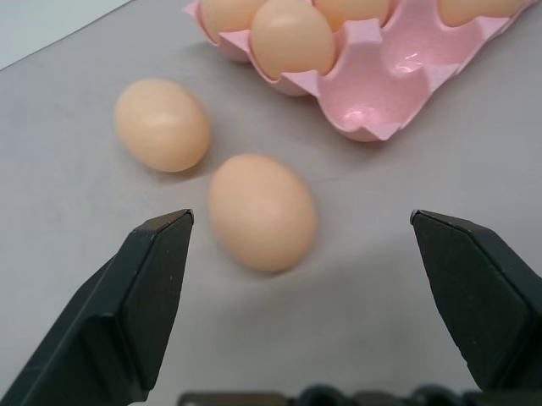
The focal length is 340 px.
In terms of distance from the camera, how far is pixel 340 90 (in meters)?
0.16

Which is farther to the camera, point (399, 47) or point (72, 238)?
point (399, 47)

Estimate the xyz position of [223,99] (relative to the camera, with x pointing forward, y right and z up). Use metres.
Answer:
(0.182, -0.026, 0.058)

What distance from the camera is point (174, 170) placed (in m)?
0.15

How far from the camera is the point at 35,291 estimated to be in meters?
0.13

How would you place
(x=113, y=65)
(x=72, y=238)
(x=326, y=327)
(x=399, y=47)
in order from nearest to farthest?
(x=326, y=327)
(x=72, y=238)
(x=399, y=47)
(x=113, y=65)

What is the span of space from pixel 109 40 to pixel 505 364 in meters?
0.25

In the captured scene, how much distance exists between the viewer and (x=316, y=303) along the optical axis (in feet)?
0.40

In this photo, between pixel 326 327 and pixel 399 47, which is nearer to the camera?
pixel 326 327

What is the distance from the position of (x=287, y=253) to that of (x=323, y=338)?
0.105 feet

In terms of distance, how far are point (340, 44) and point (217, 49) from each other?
8.2 centimetres

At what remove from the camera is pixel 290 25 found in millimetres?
147

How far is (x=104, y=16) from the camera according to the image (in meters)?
0.22

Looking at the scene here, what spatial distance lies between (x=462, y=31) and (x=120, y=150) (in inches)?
7.22

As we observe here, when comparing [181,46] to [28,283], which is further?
[181,46]

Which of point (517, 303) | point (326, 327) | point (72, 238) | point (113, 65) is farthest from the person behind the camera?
point (113, 65)

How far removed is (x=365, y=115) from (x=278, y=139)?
0.04m

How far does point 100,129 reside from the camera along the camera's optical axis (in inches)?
6.86

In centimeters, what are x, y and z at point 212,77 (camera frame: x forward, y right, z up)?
(19.1, -3.4, 7.4)

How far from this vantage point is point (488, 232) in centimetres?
7.7

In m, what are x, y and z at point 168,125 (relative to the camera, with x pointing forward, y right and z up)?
(0.139, -0.043, 0.033)

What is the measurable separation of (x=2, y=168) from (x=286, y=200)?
14.5cm

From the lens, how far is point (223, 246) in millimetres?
136
